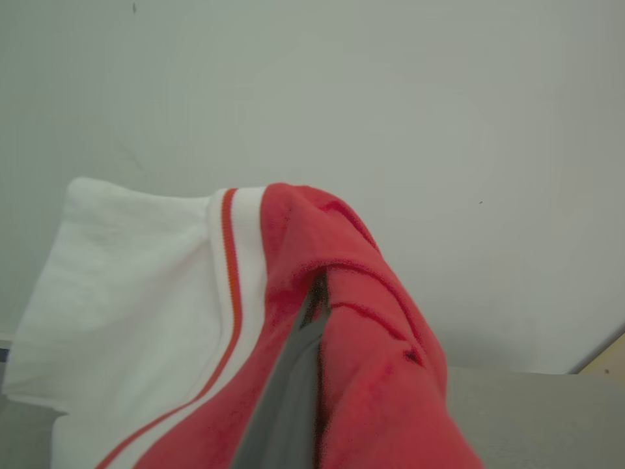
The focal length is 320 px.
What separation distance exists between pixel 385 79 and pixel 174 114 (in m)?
0.250

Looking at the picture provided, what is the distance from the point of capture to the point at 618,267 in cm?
56.1

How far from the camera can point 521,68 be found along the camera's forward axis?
15.23 inches

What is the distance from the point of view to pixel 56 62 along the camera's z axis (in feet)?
1.163

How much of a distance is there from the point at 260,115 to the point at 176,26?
0.381ft

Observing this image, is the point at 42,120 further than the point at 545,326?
No

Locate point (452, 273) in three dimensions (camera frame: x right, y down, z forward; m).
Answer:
(0.244, 0.067, 0.535)

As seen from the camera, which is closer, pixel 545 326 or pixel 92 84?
pixel 92 84

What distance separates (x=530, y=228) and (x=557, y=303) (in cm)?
22.7

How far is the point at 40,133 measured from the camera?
385mm

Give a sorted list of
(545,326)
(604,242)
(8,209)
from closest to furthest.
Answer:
(8,209), (604,242), (545,326)

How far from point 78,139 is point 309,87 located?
27.4 cm

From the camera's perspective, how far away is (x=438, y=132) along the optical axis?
1.378 ft

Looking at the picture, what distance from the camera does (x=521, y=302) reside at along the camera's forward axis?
1.924 feet

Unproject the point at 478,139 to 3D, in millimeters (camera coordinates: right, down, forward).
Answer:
(228, -132, 426)

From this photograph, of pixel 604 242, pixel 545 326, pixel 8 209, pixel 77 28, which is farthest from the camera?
pixel 545 326

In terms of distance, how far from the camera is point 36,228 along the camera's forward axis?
1.433ft

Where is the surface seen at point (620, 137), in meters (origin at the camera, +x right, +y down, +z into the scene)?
(0.466, -0.150, 0.436)

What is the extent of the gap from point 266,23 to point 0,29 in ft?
0.867

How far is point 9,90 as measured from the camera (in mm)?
362

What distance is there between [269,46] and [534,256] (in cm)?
53.3

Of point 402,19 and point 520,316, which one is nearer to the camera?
point 402,19

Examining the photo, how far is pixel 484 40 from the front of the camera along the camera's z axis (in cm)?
37.1
